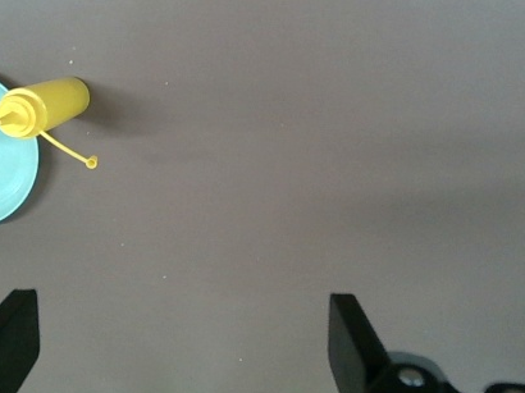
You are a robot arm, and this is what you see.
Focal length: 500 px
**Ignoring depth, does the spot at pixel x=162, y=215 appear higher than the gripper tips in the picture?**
Yes.

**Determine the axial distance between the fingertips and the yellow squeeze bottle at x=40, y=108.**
The gripper's remaining advance to be level with the yellow squeeze bottle at x=40, y=108 is 30.7 cm.

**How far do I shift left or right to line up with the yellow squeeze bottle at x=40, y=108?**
The lateral shift required before the jaws line up with the yellow squeeze bottle at x=40, y=108 is 15.5 cm left.

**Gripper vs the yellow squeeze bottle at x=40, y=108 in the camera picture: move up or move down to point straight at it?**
In my own camera frame, to point at the yellow squeeze bottle at x=40, y=108 I have to go up.

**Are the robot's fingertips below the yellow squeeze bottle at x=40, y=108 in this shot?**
Yes.

